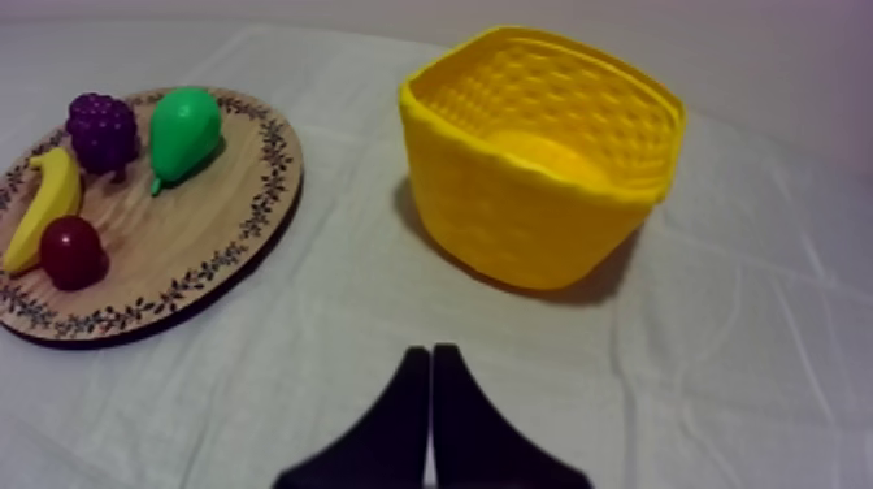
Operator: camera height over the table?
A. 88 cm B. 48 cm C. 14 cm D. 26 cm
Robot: D.
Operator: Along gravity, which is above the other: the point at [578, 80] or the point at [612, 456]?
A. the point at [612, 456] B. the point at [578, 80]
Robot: B.
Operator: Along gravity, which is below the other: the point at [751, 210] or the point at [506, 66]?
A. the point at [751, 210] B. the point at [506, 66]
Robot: A.
